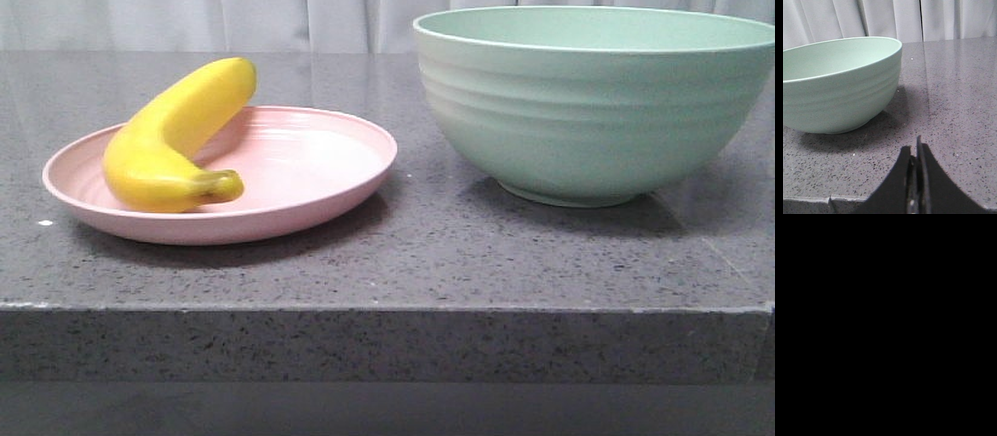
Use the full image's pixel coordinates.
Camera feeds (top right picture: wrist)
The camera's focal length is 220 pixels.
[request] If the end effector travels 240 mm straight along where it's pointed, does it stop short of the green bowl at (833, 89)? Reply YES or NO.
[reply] NO.
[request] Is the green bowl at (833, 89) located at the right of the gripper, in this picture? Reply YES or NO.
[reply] NO.
